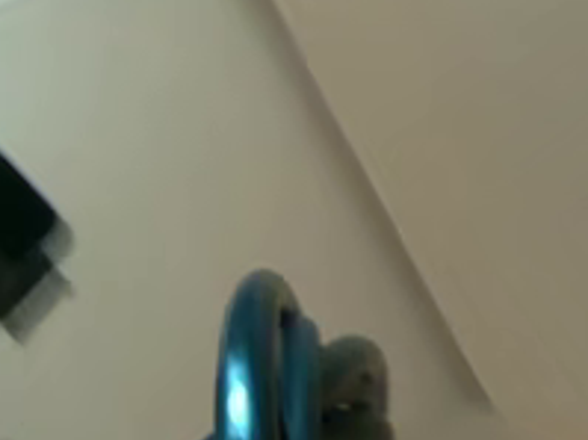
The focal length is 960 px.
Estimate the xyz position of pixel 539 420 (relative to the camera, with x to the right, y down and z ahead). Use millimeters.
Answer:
(261, 213, 1023)

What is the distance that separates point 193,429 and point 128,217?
9.45 inches

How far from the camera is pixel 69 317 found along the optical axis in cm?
100.3

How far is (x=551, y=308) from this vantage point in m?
0.90

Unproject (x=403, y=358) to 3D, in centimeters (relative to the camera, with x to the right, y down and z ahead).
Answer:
(13.2, 16.6, 115.7)

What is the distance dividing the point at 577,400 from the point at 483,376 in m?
0.14

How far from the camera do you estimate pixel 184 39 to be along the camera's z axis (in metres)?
1.09

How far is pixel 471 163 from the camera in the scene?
0.88m

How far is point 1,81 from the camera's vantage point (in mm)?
1002

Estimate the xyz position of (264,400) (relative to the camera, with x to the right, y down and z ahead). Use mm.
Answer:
(-2, 15, 81)

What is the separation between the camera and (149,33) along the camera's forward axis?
1072 mm

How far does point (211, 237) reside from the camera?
42.38 inches

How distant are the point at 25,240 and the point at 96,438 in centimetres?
78.6

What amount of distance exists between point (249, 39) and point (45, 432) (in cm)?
49.0

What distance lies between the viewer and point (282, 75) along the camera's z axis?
44.41 inches

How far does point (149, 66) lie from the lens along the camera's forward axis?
3.505 feet
